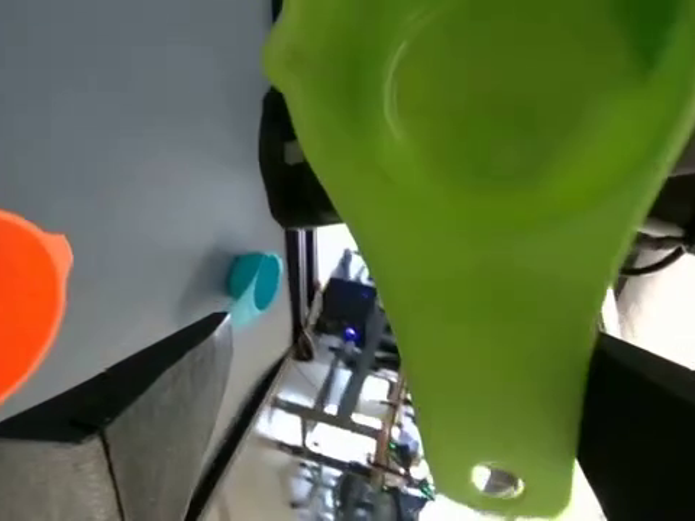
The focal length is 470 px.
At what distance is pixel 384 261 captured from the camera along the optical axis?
8.6cm

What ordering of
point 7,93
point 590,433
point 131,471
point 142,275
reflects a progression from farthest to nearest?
point 142,275 > point 7,93 > point 590,433 > point 131,471

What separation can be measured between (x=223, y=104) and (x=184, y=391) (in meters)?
0.399

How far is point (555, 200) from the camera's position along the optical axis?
0.077 meters

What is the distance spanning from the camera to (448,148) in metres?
0.081

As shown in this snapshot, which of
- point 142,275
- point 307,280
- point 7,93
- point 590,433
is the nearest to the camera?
point 590,433

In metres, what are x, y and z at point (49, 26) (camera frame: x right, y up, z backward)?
(-0.166, 0.130, -0.263)

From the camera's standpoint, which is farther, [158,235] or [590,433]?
[158,235]

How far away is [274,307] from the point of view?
2.044 ft

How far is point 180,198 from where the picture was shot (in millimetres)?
399

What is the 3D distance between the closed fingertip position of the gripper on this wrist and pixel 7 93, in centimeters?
25.6

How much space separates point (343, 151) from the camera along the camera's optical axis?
0.079 metres

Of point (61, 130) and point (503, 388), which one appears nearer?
point (503, 388)

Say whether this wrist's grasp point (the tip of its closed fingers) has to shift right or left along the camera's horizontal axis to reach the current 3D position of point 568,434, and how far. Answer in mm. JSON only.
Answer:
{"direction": "right", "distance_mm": 33}

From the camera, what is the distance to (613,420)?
8.0 centimetres

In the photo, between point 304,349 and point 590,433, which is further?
point 304,349

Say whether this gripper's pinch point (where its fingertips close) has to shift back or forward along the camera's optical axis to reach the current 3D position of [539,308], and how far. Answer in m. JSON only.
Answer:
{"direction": "back", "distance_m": 0.026}

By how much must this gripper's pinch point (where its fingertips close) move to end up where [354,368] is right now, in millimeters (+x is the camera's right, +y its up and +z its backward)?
(39, -828, -3610)

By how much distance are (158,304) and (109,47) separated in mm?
196

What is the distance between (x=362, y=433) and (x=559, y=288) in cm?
353.4

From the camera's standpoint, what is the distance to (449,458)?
0.347 feet

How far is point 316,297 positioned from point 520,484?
0.635 metres

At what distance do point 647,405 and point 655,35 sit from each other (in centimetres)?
5.6

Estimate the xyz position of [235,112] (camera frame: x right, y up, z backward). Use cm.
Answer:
(-10.7, 14.2, -45.3)

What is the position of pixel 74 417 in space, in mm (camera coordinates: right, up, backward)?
(-36, -20, -61)

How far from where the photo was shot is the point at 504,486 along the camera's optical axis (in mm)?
107

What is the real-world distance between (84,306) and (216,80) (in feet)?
0.734
